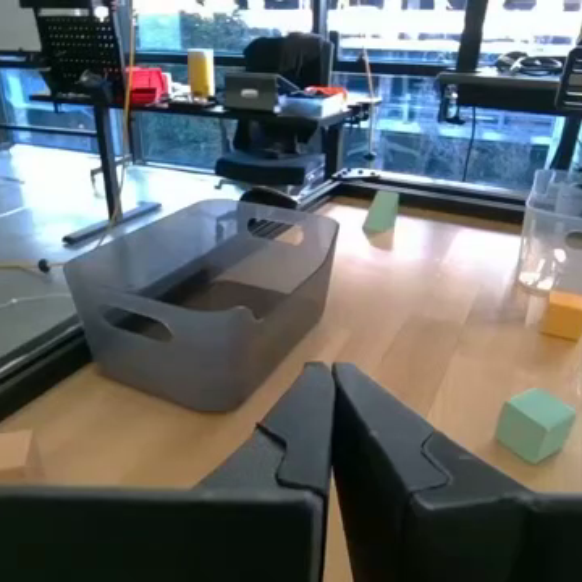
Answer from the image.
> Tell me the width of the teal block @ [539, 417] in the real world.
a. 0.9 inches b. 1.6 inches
b. 1.6 inches
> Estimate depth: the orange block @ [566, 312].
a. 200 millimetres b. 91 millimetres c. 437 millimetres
c. 437 millimetres
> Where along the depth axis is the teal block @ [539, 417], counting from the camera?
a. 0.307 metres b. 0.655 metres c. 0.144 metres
a. 0.307 metres
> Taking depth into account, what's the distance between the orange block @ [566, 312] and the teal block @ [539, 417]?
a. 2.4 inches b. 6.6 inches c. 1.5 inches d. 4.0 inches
b. 6.6 inches
